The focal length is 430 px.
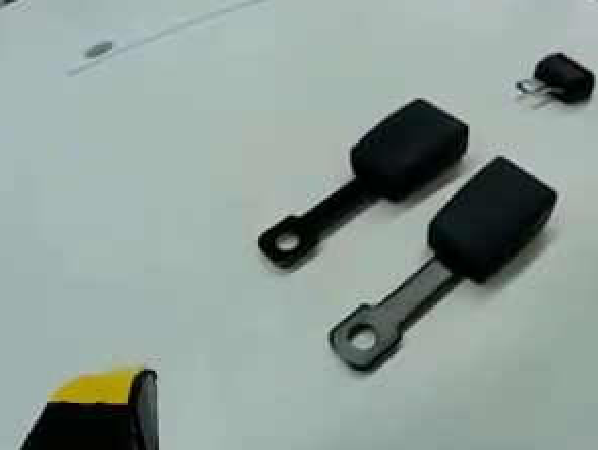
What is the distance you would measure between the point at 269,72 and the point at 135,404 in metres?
0.340

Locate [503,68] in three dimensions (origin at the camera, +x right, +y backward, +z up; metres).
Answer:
(0.197, -0.370, 0.153)

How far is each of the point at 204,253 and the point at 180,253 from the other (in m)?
0.016

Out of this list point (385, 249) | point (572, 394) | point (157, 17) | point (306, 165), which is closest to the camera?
point (572, 394)

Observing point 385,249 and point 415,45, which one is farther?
point 415,45

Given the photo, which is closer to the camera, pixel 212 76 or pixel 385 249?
pixel 385 249

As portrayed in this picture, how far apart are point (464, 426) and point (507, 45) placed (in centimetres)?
39.4

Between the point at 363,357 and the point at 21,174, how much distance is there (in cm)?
30.5

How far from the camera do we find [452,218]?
227 millimetres

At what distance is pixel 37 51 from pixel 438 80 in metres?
0.504

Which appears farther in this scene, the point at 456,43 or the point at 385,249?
the point at 456,43

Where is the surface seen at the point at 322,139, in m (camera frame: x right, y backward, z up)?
(0.017, -0.315, 0.063)

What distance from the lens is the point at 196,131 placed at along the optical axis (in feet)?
1.088

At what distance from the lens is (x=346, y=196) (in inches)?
10.55

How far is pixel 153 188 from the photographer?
0.965 feet

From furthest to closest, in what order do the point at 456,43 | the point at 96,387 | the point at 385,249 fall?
the point at 456,43, the point at 385,249, the point at 96,387

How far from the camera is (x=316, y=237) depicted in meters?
0.253

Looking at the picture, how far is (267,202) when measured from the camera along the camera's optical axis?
0.919 feet

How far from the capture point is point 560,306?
0.689 feet

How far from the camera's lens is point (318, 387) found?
0.201m

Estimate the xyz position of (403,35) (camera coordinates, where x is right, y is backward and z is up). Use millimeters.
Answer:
(106, -416, 200)

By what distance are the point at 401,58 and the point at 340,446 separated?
1.124ft

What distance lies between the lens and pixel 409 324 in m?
0.217
